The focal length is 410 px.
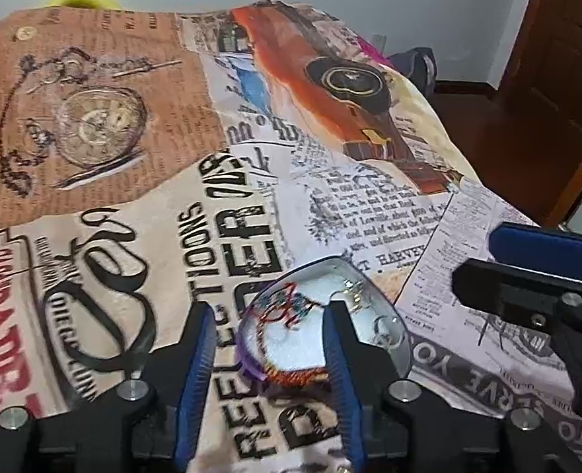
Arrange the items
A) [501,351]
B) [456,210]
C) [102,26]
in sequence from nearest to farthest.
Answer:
[501,351] < [456,210] < [102,26]

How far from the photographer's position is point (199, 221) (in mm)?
312

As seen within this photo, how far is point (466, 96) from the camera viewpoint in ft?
6.691

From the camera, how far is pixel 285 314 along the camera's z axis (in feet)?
0.771

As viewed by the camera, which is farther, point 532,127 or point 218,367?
point 532,127

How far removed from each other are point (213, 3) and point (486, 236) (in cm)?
130.9

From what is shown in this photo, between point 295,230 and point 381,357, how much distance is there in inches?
9.01

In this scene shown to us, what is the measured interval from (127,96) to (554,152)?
6.663 feet

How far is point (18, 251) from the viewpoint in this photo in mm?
347

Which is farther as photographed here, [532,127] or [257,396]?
[532,127]

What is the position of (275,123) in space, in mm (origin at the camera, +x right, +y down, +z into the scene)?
(-19, -142, 497)

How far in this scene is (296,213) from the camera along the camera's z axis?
13.13 inches

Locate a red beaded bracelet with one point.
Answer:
(294,378)

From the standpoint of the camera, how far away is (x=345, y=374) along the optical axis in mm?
93

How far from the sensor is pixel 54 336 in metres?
0.232

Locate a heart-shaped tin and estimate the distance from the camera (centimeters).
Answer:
(392, 314), 24.4 centimeters

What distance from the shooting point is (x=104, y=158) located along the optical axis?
46.2 cm

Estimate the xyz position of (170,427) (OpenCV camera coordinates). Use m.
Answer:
(-0.024, 0.039, 0.074)

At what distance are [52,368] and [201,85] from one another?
1.390 feet
